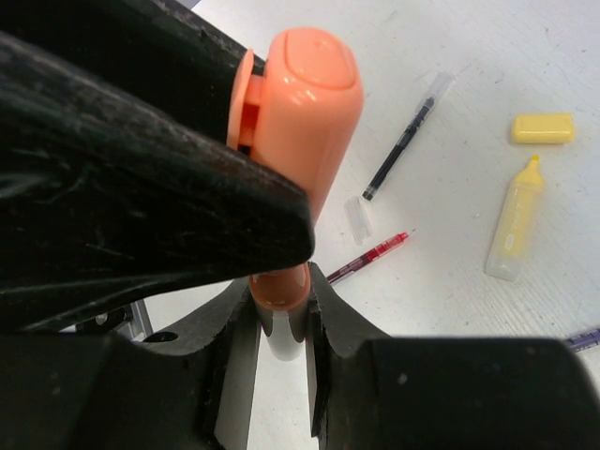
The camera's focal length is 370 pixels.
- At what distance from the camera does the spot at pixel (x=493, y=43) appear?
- ~34.0 cm.
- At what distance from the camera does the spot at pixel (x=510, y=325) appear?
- ~27.9 cm.
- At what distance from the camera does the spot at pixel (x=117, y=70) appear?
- ~6.4 cm.
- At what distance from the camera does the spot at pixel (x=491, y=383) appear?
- ~3.2 cm.
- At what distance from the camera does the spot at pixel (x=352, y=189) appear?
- ~36.2 cm.
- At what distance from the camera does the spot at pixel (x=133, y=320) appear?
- ~43.8 cm.
